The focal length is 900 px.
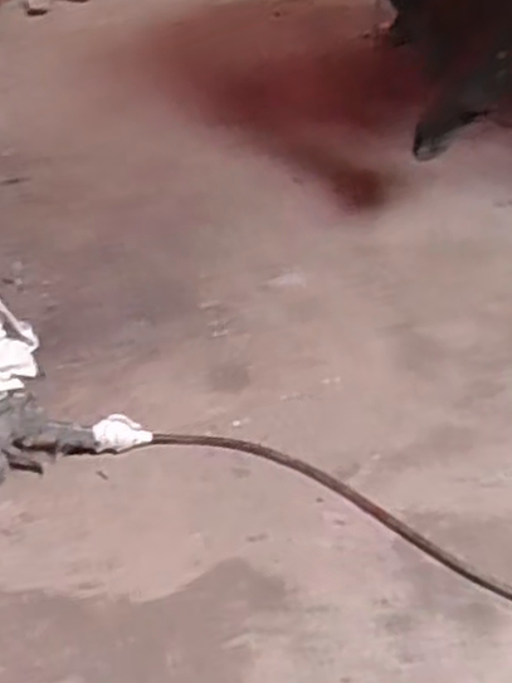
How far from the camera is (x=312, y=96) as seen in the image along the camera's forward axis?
8.046ft

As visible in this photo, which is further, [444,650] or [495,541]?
[495,541]

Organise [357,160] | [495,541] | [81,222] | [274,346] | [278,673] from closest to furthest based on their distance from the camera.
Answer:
[278,673], [495,541], [274,346], [81,222], [357,160]

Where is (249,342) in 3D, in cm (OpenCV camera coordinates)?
(-1.3, 0.5, 146.3)

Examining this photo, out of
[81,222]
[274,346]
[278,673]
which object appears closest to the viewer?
[278,673]

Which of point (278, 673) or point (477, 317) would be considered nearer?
point (278, 673)

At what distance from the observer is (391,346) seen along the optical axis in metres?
1.447

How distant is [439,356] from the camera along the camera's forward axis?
4.705 ft

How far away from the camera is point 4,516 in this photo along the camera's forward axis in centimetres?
111.8

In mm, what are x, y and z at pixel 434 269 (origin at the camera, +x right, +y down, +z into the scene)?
(297, -115, 1616)

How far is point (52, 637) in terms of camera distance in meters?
0.969

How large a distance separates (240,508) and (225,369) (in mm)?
303

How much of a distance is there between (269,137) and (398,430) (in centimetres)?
97.8

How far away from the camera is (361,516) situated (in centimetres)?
114.7

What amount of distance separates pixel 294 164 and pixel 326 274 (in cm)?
42.7

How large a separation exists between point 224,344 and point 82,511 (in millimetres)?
427

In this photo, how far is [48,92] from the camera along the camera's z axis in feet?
7.569

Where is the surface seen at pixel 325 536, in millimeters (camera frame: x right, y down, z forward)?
(85, 243, 1112)

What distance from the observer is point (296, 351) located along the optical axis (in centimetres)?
143.6

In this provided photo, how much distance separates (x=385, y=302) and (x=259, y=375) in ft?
0.918

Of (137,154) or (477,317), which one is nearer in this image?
(477,317)

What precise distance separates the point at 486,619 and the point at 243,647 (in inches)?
10.87

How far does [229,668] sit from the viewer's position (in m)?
0.946
